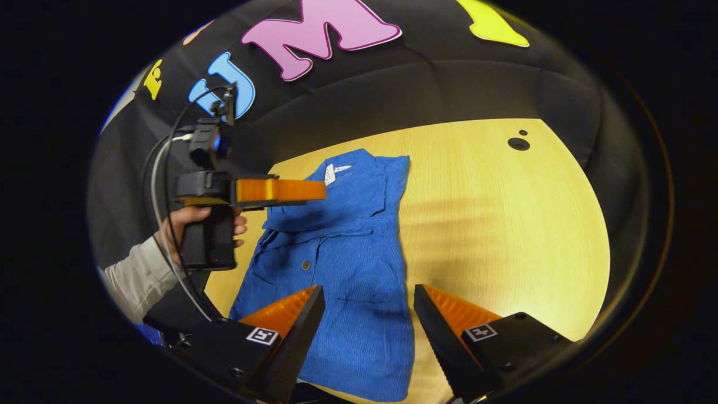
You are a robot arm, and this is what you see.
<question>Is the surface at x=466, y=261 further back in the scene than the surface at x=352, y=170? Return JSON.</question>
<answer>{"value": false}</answer>
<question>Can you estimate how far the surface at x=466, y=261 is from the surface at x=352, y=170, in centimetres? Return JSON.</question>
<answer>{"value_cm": 37.8}</answer>
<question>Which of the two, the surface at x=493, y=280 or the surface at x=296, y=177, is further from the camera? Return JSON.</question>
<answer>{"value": "surface at x=296, y=177"}</answer>
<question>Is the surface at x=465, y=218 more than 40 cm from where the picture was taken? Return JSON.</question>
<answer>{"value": false}</answer>
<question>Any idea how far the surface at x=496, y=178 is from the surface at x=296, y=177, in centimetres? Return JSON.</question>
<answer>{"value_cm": 62.1}</answer>
